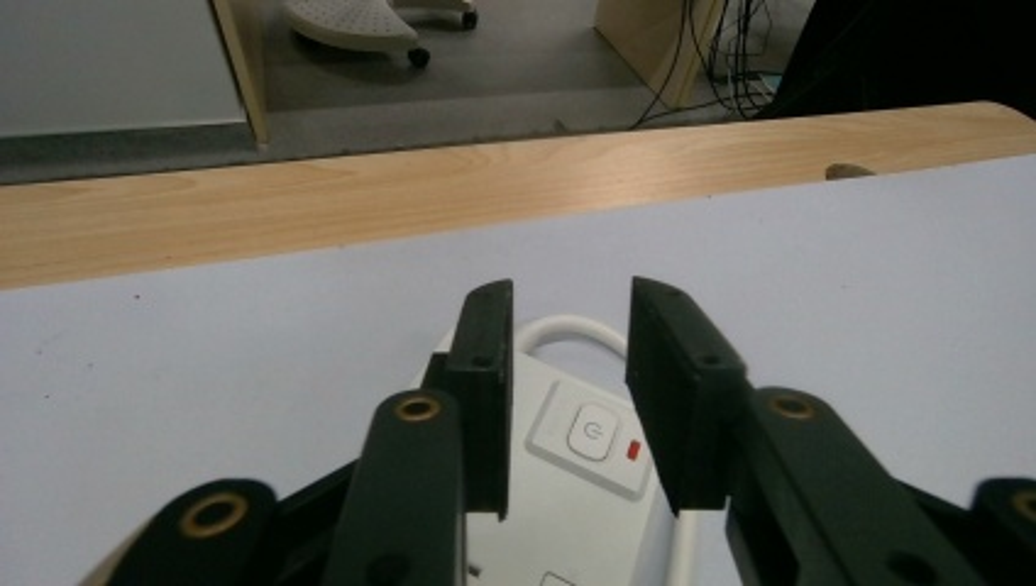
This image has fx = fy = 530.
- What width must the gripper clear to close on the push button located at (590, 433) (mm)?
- 13 mm
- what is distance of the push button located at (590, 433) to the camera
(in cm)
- 16.7 cm
